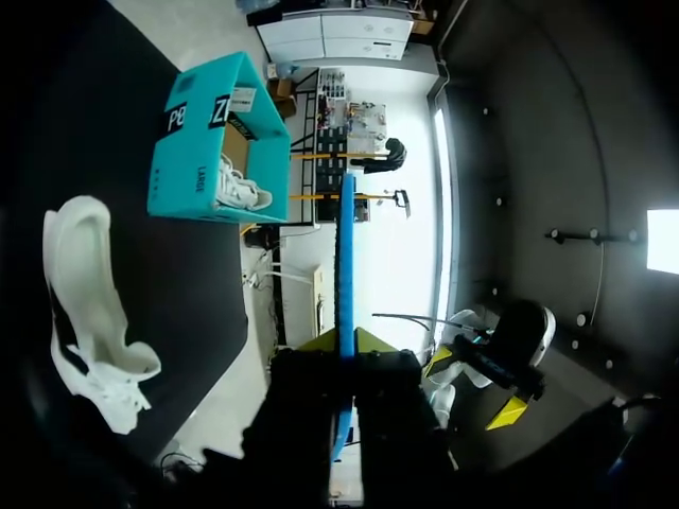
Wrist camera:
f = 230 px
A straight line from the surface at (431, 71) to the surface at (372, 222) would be 105 in long.
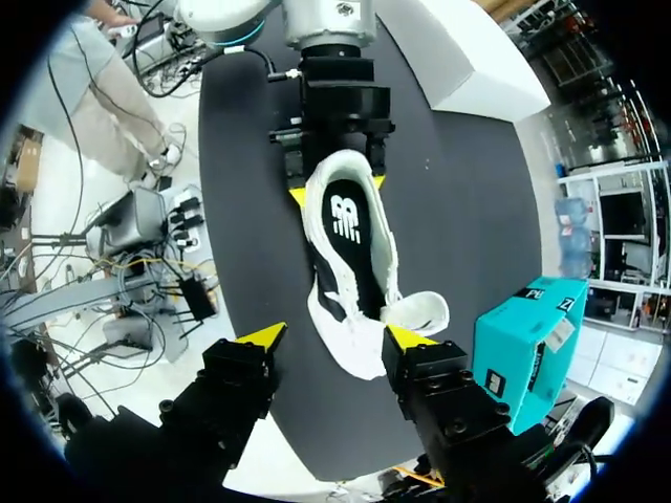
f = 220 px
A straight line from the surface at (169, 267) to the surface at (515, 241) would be 49 in long.
